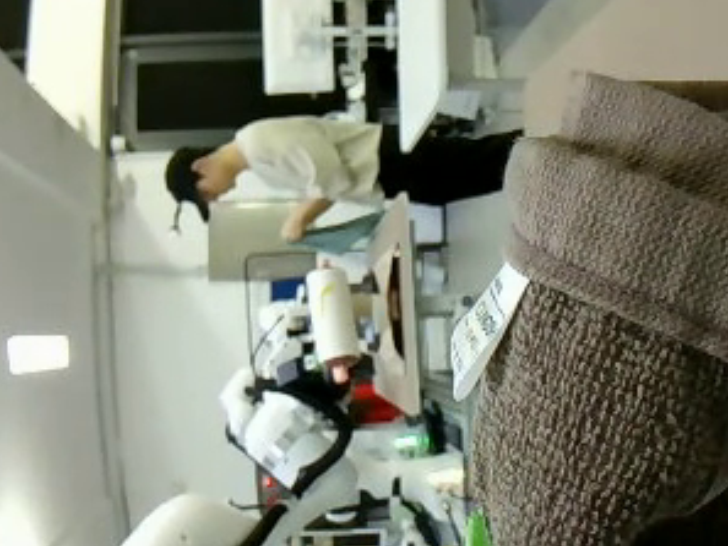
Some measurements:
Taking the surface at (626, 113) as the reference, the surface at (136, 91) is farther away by 5.75 m.
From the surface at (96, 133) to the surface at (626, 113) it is 5.61 m.
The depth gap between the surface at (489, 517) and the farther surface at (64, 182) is 4.83 m.
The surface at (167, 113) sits 5.92 m from the camera.
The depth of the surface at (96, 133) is 5.39 m.
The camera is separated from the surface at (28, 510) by 3.88 m.
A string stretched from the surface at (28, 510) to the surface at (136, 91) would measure 3.04 m.
